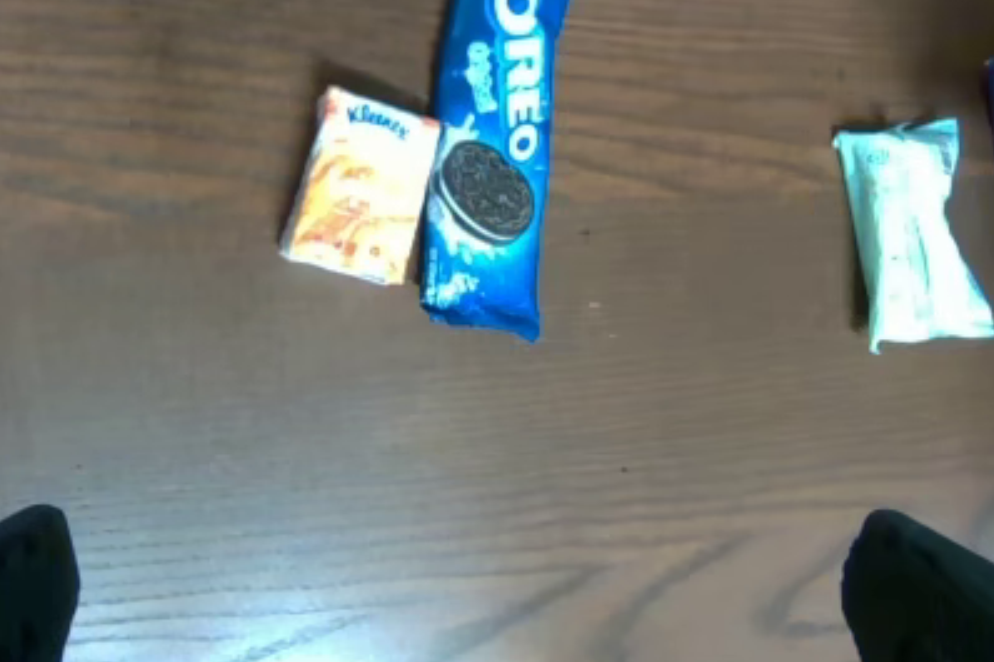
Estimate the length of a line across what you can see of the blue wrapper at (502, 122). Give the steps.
Real size ≈ 5.5 cm
Edges: (434, 113), (550, 129)
Size in the image = √((550 - 434)² + (129 - 113)²) = 117 px
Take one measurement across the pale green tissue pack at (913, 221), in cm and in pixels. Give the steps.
Real size ≈ 11.8 cm
Edges: (896, 128), (934, 334)
Size in the image = √((934 - 896)² + (334 - 128)²) = 209 px
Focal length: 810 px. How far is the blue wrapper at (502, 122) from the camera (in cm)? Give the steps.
Depth = focal length × real size / size in the image = 810 × 5.5 / 117 = 38.1 cm
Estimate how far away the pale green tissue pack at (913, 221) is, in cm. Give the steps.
Depth = focal length × real size / size in the image = 810 × 11.8 / 209 = 45.7 cm
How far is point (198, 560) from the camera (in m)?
0.336
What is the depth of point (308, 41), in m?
0.365
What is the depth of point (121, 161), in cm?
33.6
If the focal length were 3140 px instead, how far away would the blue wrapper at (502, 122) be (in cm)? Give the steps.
Depth = focal length × real size / size in the image = 3140 × 5.5 / 117 = 147.6 cm
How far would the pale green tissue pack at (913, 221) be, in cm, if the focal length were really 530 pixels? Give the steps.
Depth = focal length × real size / size in the image = 530 × 11.8 / 209 = 29.9 cm
